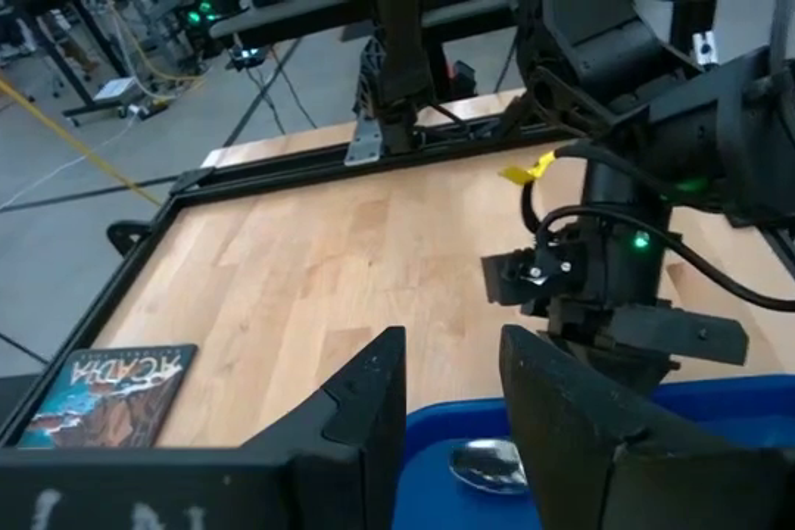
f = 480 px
Given the gripper's current pointing direction, how far ahead of the fingertips is the spoon? Answer in a sentence. Answer: Along the tool axis, the spoon sits beyond the tool tip by 17.6 cm.
If I want the jaws centered on the spoon vertically in the wrist view, how far up or down do I go? Answer in a sentence. Answer: The gripper's vertical error to the spoon, expressed in its own frame, is 19.3 cm down.
In the photo, does the spoon appear to the left of the hand? Answer yes or no. Answer: No.
